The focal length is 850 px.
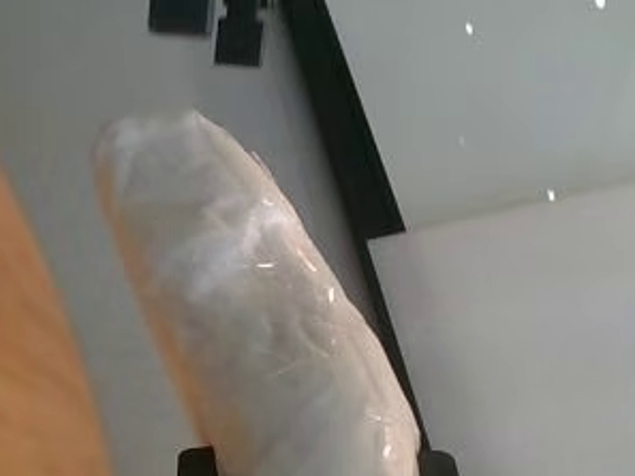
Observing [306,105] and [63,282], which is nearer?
[63,282]

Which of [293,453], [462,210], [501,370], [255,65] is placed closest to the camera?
[293,453]

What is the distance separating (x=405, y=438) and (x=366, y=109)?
2.638 ft

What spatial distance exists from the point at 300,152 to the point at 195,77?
178 mm

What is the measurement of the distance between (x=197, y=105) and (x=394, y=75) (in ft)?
0.744

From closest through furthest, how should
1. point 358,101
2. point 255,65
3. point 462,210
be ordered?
point 255,65
point 462,210
point 358,101

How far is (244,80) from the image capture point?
0.979 metres

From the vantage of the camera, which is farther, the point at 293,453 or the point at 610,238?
the point at 610,238

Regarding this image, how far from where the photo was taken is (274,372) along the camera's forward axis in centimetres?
16.1

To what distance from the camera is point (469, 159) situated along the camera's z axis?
89.3 centimetres

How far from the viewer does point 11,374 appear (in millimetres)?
460

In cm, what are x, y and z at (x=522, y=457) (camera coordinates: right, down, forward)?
(16.2, 17.4, 67.4)

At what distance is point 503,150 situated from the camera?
35.31 inches

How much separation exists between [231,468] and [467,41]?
906 millimetres

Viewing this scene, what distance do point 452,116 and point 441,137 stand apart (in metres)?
0.033

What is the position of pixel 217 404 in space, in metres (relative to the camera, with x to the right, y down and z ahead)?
(-0.019, 0.032, 0.160)

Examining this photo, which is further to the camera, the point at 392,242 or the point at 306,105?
the point at 306,105

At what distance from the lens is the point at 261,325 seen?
0.547 ft

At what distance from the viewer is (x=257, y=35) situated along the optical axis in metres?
0.320

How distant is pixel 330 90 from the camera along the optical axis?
0.956 meters

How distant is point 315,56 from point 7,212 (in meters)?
0.543

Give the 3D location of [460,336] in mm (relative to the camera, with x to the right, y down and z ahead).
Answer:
(123, 86, 742)

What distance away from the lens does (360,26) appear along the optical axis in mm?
1028
